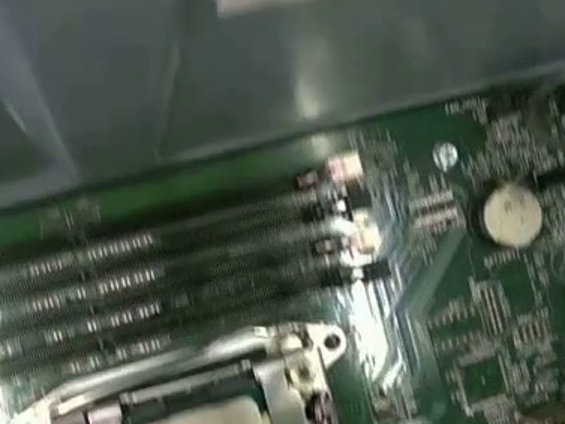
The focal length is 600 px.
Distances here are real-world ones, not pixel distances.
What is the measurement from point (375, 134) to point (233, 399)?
0.305 feet

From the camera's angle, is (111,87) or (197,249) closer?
(111,87)

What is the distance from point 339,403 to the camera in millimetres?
183

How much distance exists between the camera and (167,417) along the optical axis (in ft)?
0.532

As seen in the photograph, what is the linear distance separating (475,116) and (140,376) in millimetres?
135

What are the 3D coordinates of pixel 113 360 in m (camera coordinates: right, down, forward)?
(-0.049, 0.043, 0.166)

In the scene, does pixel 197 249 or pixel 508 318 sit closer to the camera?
pixel 197 249

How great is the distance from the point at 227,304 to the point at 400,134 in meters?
0.077

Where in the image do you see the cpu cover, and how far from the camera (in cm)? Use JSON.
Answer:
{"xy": [294, 376], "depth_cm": 17.4}

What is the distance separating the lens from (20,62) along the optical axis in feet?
0.255

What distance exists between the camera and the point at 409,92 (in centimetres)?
17.9

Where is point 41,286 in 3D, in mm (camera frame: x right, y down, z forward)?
(-69, 21, 163)

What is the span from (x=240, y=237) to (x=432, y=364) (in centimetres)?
7.3

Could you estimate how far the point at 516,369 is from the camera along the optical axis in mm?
199

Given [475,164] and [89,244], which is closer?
[89,244]

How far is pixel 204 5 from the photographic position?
0.253 ft

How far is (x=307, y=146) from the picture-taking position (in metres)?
0.187

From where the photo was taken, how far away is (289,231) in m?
0.182
